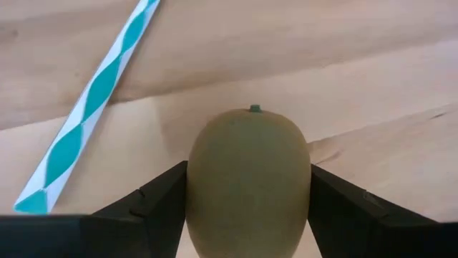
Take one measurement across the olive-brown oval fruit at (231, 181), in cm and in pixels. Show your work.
Physical size ≈ 4.5 cm
Endpoints: (187, 181), (310, 181)
Size in the image = 310 - 187 = 123 px
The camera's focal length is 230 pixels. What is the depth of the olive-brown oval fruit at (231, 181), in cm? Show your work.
Distance from the camera = focal length · physical size / size in the image = 230 · 4.5 / 123 = 8.4 cm
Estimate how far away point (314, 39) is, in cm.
12.6
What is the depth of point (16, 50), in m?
0.102
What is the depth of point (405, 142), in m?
0.149
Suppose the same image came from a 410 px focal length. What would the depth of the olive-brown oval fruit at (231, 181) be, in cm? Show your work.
Distance from the camera = focal length · physical size / size in the image = 410 · 4.5 / 123 = 15.0 cm
